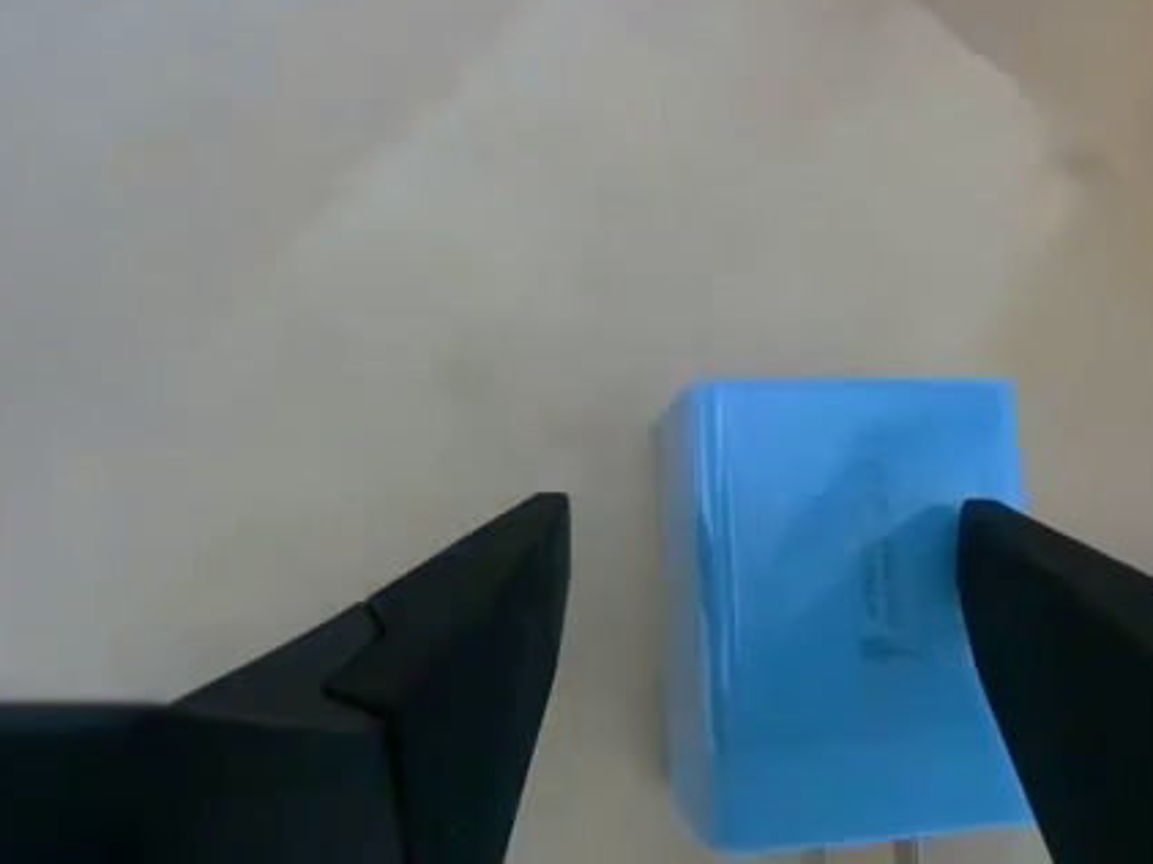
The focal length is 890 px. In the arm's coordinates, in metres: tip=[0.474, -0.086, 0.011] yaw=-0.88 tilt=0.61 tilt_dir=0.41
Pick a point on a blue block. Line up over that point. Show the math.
Blue block: pixel (848, 594)
Spot straight below the gripper: (759, 535)
Offset right in the image ≈ 0.008 m
Offset up in the image ≈ -0.007 m
Image right, in the arm's axes = (cos(yaw), sin(yaw)) = (cos(-0.88), sin(-0.88)) = (0.637, -0.771)
Image up, in the arm's axes = (-sin(yaw), cos(yaw)) = (0.771, 0.637)
Move = offset right × image right + offset up × image up = 0.008 × (0.637, -0.771) + (-0.007) × (0.771, 0.637) = (0.000, -0.011) m
Goal = tip + move = (0.474, -0.086) + (0.000, -0.011) = (0.474, -0.097) m
Distance to move = √(0.000² + (-0.011)²) = 0.011 m
Lined up before moving (within 0.02 m)? 0.011 < 0.02, so yes
